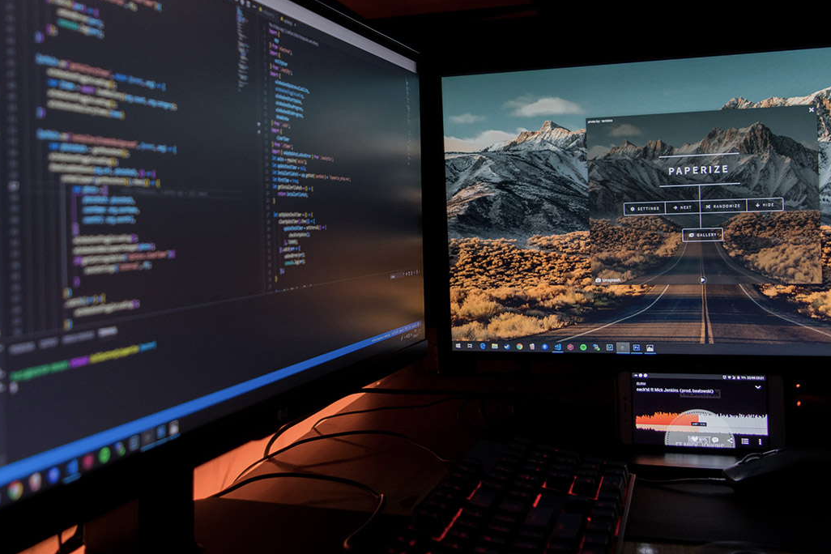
check: width of the smartphone < 2.8 cm? Answer yes or no.
no

how long the smartphone is? I need it in cm. Leave out the unit.
14.8

Along the viewing direction, how far away is the computer monitor @ (735, 209)? I need it in cm. Leave out the unit.
72.5

